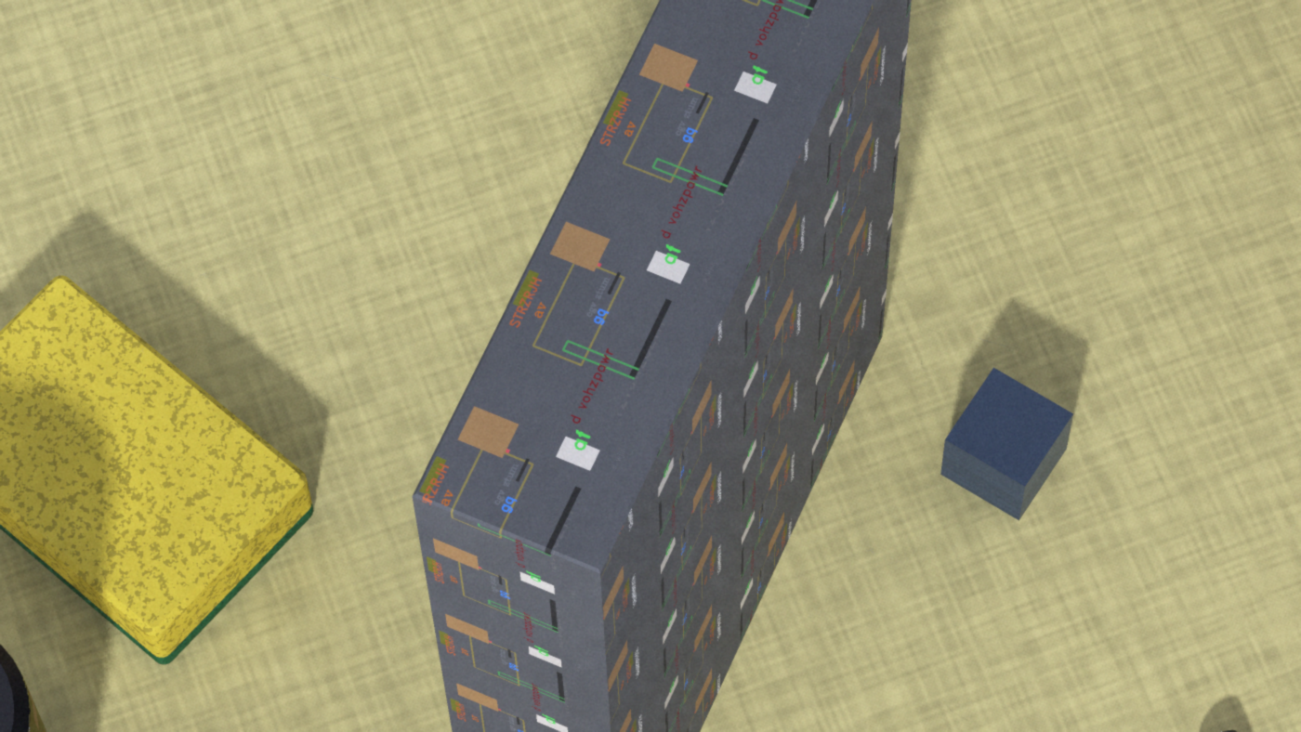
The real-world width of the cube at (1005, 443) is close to 0.04 m.
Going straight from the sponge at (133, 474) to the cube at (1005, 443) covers 0.28 m.
